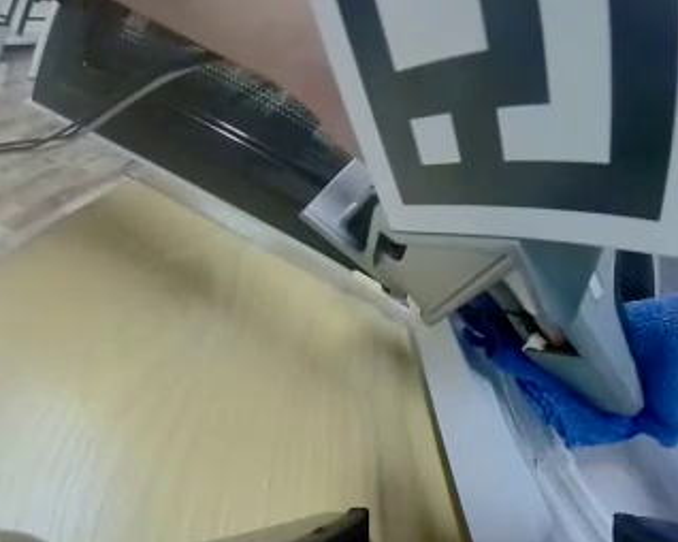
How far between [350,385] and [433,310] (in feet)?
0.259

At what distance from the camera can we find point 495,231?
2.76 inches

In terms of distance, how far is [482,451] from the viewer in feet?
0.337

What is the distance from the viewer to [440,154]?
0.232 feet

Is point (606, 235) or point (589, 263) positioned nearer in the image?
point (606, 235)

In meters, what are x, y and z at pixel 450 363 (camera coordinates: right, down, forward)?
(0.054, 0.046, 0.151)

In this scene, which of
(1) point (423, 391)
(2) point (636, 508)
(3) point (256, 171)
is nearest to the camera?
(2) point (636, 508)

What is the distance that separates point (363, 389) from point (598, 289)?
125 millimetres

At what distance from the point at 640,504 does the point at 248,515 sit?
0.601 feet

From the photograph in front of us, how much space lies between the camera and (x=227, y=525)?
3.52 inches

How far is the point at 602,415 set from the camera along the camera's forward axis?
4.10 inches

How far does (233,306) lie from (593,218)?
0.174 m

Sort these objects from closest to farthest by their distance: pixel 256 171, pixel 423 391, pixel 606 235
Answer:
pixel 606 235, pixel 423 391, pixel 256 171

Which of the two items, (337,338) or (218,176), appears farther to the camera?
(218,176)

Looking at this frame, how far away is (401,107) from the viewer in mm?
72

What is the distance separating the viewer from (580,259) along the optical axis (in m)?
0.079

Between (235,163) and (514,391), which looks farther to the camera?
(235,163)

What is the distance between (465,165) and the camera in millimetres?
67

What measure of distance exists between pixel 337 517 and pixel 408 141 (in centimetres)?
8.6

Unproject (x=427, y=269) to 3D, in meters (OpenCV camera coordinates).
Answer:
(0.027, -0.001, 0.102)

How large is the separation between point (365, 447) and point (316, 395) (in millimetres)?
34

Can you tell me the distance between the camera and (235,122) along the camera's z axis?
9.37 inches

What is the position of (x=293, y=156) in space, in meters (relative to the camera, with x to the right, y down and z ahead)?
(-0.033, -0.076, 0.233)
